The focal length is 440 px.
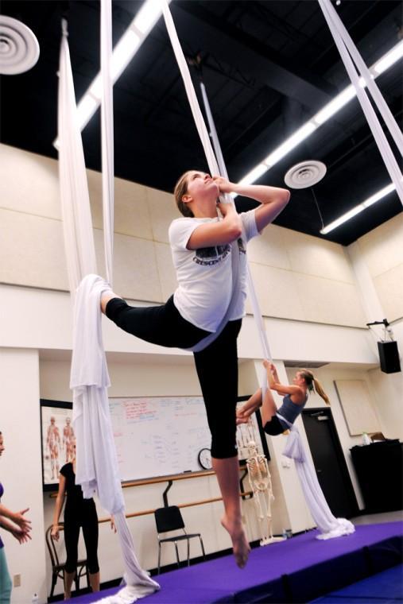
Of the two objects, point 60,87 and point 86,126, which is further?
point 86,126

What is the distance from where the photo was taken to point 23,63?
4051 mm

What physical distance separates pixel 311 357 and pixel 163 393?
2.87 meters

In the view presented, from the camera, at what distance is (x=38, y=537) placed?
4.06m

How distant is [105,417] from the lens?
2.10 m

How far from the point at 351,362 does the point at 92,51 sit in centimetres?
653

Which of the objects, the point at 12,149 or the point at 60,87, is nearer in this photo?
the point at 60,87

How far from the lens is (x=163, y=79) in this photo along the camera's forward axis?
19.2 feet

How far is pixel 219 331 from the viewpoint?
5.26 ft

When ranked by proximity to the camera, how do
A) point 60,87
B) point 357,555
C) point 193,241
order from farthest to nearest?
1. point 60,87
2. point 357,555
3. point 193,241

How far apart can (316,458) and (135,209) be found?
5.11 m

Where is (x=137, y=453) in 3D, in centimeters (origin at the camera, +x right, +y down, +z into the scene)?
(-80, 187, 547)

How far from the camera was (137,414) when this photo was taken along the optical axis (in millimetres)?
5695

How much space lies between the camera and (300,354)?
294 inches

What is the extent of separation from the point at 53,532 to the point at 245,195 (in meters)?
3.58

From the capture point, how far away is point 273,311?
7.40m

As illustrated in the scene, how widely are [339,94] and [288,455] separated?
4241 mm

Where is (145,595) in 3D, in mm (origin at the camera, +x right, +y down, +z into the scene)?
(-340, 1768, 2664)

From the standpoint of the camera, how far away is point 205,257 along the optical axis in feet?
5.26

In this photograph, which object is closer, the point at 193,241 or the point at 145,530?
the point at 193,241

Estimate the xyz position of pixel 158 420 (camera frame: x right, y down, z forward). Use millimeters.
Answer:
(-566, 1566, 5832)

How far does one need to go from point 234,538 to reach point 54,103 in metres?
5.29

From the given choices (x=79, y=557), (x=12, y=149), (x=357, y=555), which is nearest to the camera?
(x=357, y=555)
